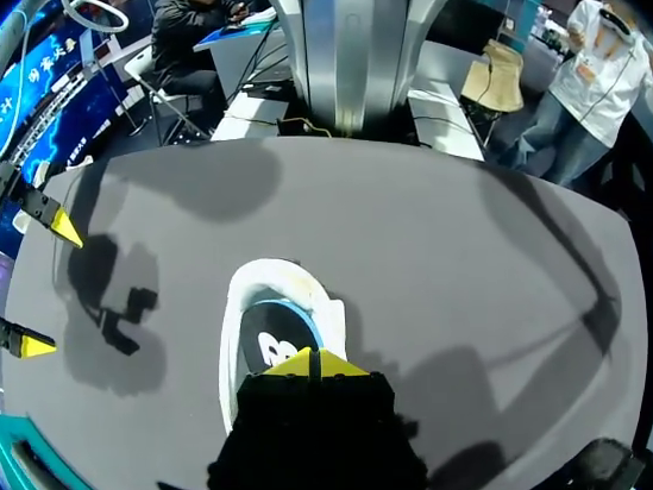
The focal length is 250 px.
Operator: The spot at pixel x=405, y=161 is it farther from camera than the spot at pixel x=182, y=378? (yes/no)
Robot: Yes.
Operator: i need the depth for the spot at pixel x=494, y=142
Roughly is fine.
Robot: 1417 mm.
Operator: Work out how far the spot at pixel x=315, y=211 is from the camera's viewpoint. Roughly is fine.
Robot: 284 mm.
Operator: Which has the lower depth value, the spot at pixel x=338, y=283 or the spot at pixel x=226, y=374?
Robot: The spot at pixel x=226, y=374.
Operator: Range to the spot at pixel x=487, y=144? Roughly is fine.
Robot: 1403 mm.
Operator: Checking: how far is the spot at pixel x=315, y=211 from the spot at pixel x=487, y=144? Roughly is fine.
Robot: 1732 mm.
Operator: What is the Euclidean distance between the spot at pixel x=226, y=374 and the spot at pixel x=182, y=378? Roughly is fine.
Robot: 123 mm.
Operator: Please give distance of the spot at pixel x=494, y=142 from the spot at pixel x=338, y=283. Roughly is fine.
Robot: 1855 mm.
